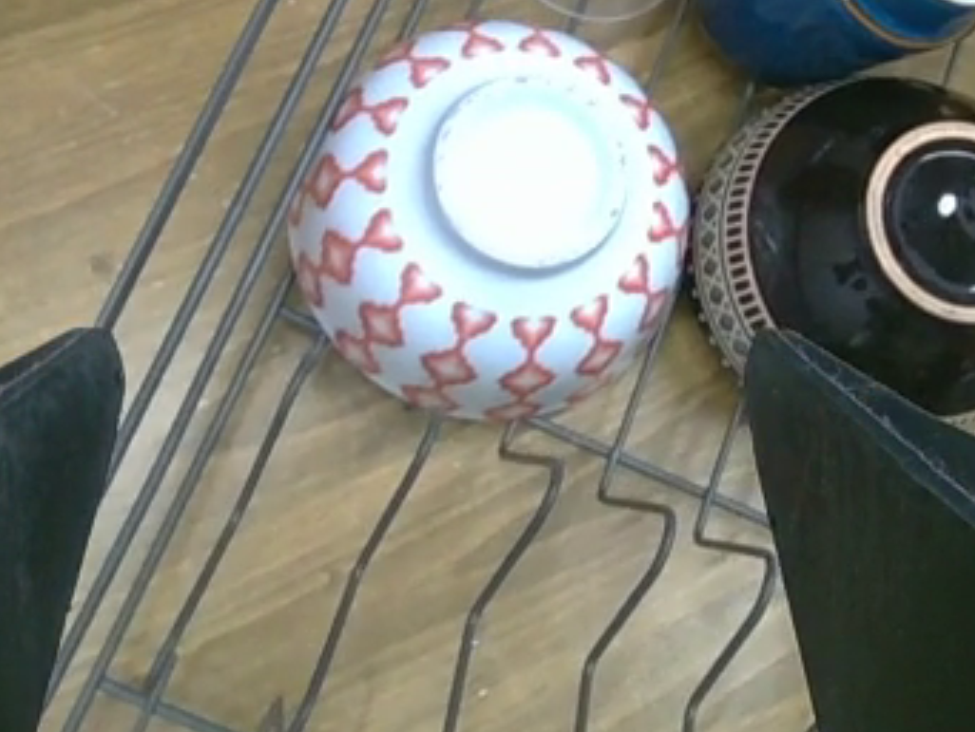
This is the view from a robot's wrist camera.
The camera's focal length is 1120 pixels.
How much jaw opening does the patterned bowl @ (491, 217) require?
0.101 m

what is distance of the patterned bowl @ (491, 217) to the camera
0.271 m

